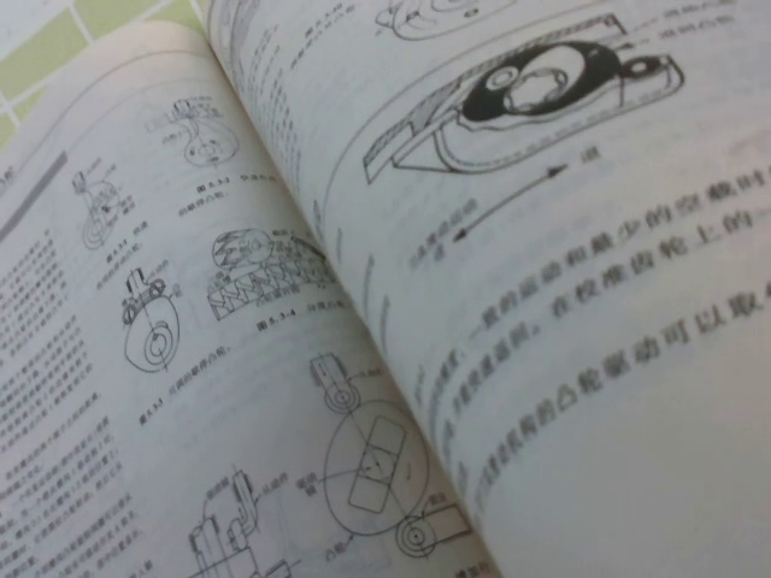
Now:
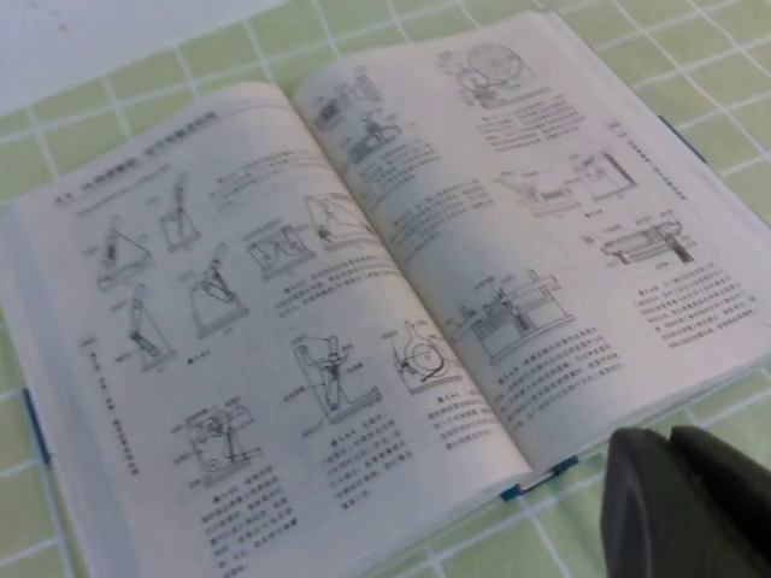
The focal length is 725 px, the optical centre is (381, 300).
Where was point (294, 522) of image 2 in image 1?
out of view
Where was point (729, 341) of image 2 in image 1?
out of view
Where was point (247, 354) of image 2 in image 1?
[112, 478]
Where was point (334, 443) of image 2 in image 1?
out of view
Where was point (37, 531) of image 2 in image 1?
out of view
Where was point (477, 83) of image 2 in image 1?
out of view
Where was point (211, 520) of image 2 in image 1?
out of view
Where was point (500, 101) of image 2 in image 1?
out of view
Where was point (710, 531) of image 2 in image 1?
on the gripper
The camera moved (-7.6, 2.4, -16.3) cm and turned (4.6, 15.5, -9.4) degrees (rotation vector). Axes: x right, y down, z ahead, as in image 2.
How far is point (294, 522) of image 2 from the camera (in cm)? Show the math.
In image 1: out of view, so can't triangulate
Depth by eye ≈ 30.6 cm
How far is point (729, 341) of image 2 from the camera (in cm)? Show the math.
In image 1: out of view, so can't triangulate
Depth by eye ≈ 35.6 cm
